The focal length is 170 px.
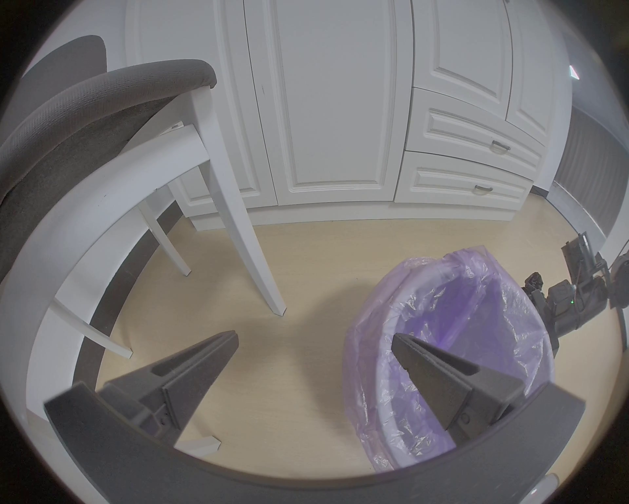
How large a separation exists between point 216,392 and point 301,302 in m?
0.287

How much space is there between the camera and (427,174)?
46.5cm

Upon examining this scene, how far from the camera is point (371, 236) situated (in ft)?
1.831

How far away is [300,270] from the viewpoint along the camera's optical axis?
48.1cm

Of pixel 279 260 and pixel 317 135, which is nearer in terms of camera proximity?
pixel 317 135

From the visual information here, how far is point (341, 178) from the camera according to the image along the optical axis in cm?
49.8

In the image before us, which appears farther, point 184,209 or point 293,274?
point 184,209

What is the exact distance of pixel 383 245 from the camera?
526mm

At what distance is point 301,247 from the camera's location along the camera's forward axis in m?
0.543

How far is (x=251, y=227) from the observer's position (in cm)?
22.0

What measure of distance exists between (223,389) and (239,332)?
0.445ft

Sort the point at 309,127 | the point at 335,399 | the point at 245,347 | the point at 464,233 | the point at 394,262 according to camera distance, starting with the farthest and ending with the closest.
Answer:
1. the point at 464,233
2. the point at 394,262
3. the point at 309,127
4. the point at 245,347
5. the point at 335,399

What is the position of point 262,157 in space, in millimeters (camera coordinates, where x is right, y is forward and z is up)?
(-151, 441, 275)

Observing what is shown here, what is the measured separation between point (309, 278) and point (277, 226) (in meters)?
0.268

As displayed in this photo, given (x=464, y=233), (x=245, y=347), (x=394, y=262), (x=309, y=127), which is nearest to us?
(x=245, y=347)

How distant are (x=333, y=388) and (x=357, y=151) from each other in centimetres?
58.1

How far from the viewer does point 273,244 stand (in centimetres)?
56.1

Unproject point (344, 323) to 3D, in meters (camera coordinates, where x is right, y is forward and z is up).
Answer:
(0.068, 0.367, -0.163)

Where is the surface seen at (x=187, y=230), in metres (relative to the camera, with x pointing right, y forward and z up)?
(-0.584, 0.667, 0.101)

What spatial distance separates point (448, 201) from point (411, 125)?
1.102 feet

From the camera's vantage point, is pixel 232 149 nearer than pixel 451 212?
Yes

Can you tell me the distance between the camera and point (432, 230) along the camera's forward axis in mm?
563

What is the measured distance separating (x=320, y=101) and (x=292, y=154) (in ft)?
0.533
